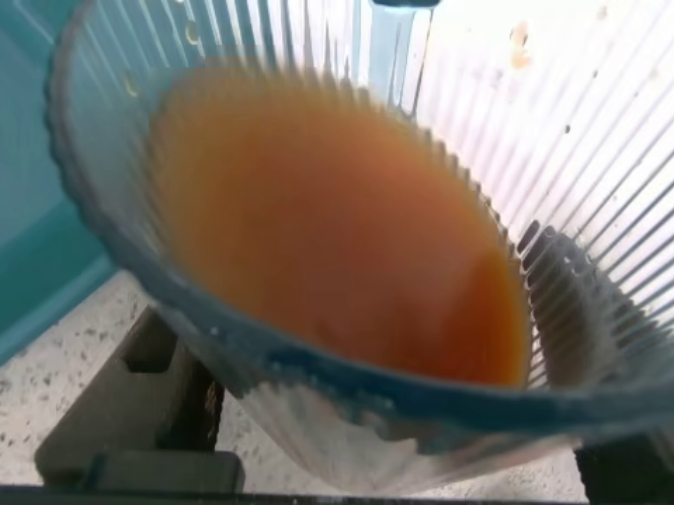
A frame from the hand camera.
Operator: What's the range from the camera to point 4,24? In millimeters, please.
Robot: From where the picture was taken, point 4,24 is about 185 millimeters away.
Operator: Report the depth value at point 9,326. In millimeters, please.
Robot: From the viewpoint of this photo, point 9,326 is 104 millimeters away.
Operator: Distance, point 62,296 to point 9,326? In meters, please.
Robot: A straight line from point 62,296 to point 9,326 would be 0.012 meters long.
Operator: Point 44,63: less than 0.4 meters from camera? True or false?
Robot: true
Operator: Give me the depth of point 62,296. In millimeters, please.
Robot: From the viewpoint of this photo, point 62,296 is 110 millimeters away.
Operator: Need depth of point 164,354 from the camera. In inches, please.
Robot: In this image, the depth of point 164,354 is roughly 3.2 inches.
